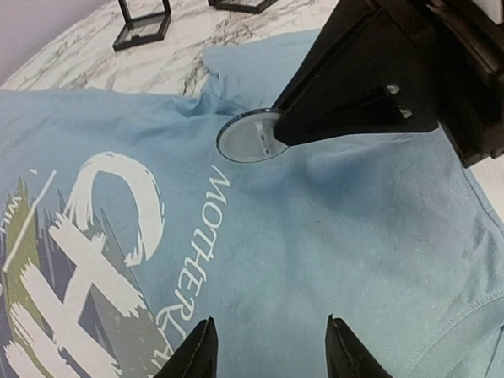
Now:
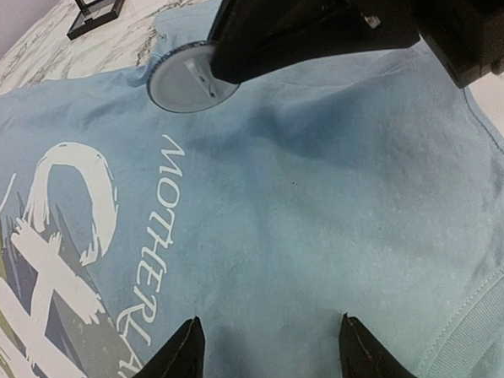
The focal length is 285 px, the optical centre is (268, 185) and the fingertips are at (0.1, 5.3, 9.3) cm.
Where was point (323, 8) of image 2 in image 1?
[364, 93]
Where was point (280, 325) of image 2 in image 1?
[297, 332]
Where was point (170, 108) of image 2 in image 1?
[231, 158]
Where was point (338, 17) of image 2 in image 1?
[377, 103]
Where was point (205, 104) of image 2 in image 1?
[259, 157]
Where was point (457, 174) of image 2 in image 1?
[446, 227]
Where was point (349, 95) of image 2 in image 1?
[368, 156]
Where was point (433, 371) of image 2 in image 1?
out of view
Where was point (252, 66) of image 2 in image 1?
[307, 133]
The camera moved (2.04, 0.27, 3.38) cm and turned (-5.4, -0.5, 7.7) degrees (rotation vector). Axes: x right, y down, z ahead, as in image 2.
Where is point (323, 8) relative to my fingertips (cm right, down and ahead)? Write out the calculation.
Match in image 1: (364, 93)
Lens distortion: too large to triangulate
Estimated depth ≈ 9.1 cm
Right of the camera ≈ 2.1 cm
Down from the camera ≈ -6.6 cm
Offset = (right, down, depth) - fingertips = (2.1, -6.6, 9.1) - (0.1, 5.3, 9.3) = (2.0, -11.9, -0.2) cm
Is that point where the fingertips would close? no
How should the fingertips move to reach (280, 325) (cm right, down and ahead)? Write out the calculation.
Match in image 1: (297, 332)
Lens distortion: too large to triangulate
Estimated depth ≈ 10.6 cm
Right of the camera ≈ 0.5 cm
Down from the camera ≈ 5.7 cm
Offset = (right, down, depth) - fingertips = (0.5, 5.7, 10.6) - (0.1, 5.3, 9.3) = (0.4, 0.4, 1.3) cm
Is that point where the fingertips would close? maybe
